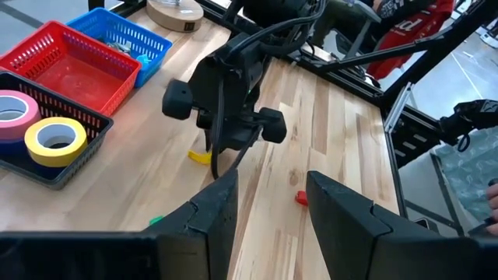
Operator: A vertical line starts at the photo's centre and slides sideways. To reach a side edge without ever crossing the pink tape roll at (19,113), which way should it slide, right or left? Format: JSON
Robot: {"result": "right"}
Operator: With x growing to the right, is centre_x minus the pink tape roll at (19,113)'s x greater than zero? Format: JSON
Robot: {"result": "yes"}
Operator: Which way, left or right, should you tell someone standing behind the camera and facing the same way to turn so the black basket at (56,105) is straight ahead? Format: JSON
Robot: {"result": "left"}
Operator: For someone facing the lens head-on, which arm, left or right, could reach the yellow tape roll at (56,135) without crossing their body? Format: JSON
Robot: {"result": "right"}
